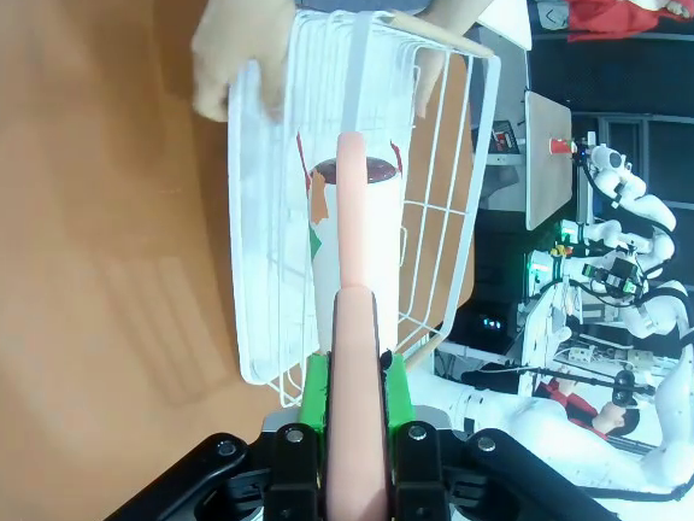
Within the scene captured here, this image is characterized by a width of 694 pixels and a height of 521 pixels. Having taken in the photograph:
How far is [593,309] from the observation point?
2672mm

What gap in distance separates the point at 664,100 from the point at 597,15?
214.7cm

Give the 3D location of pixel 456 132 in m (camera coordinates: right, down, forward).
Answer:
(0.239, -0.282, 0.910)

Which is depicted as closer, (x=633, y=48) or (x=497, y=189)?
(x=497, y=189)

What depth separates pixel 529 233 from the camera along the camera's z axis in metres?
1.928

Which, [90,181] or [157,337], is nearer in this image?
[90,181]

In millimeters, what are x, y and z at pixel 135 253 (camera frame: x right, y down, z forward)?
(-201, -7, 383)

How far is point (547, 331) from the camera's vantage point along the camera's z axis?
7.366 ft

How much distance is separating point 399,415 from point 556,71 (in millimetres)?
4927

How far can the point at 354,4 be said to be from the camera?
1.859 m

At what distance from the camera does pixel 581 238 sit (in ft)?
8.055

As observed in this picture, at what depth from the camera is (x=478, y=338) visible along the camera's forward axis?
2621mm

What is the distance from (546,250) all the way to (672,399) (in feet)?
4.535

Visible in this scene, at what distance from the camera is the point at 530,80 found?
165.71 inches

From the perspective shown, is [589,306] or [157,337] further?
[589,306]

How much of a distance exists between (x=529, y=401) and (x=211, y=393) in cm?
73.5

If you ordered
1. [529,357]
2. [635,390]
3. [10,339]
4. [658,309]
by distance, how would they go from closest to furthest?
[10,339]
[658,309]
[635,390]
[529,357]

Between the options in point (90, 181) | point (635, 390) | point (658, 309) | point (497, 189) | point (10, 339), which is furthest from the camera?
point (497, 189)

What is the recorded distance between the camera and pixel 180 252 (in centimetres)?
42.4

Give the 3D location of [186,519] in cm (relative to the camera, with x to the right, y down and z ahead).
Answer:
(-3.7, 5.9, 8.3)

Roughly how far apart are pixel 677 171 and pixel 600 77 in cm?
125.4

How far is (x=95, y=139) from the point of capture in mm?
336

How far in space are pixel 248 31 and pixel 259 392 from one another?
1.360ft
